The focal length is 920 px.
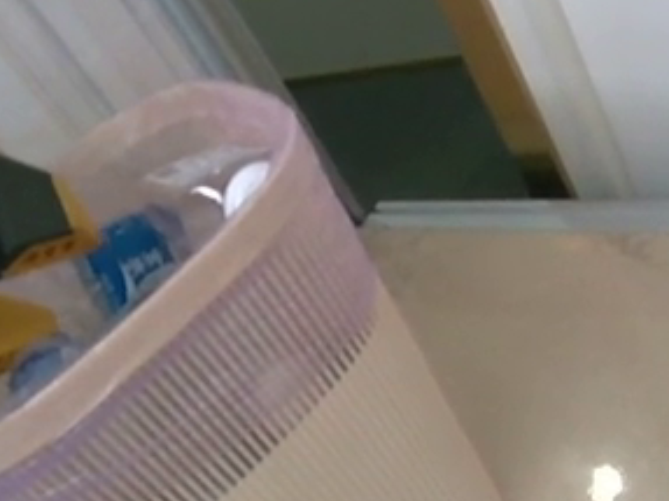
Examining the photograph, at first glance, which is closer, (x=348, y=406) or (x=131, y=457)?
(x=131, y=457)

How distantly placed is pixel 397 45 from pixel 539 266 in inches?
88.67

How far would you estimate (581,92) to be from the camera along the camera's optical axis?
0.807 metres

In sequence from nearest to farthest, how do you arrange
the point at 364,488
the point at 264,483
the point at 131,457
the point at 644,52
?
the point at 131,457, the point at 264,483, the point at 364,488, the point at 644,52

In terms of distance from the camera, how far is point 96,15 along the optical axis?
834 mm

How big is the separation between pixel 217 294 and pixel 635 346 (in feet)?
1.193

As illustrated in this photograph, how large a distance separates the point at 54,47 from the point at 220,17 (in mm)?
158

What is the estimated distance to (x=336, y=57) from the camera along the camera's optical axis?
313.2cm

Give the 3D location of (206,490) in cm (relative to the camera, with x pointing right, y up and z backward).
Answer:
(-5.9, -11.0, -41.4)

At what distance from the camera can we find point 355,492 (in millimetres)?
466

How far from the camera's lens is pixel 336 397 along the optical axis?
0.445 meters

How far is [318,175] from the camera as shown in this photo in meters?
0.432

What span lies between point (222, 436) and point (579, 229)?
454 mm

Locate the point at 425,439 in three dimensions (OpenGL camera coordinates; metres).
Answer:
(0.050, -0.104, -0.497)

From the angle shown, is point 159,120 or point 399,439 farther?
point 159,120

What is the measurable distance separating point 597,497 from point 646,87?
1.199ft

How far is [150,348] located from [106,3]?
1.770 feet

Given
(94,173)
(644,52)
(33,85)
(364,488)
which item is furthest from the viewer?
(33,85)

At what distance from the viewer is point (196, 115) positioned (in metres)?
0.582

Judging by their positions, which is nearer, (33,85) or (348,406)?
(348,406)

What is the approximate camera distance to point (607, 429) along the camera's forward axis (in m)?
0.592

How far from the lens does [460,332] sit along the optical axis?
0.750 m

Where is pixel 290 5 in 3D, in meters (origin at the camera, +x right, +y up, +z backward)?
(-0.138, 0.781, -3.086)
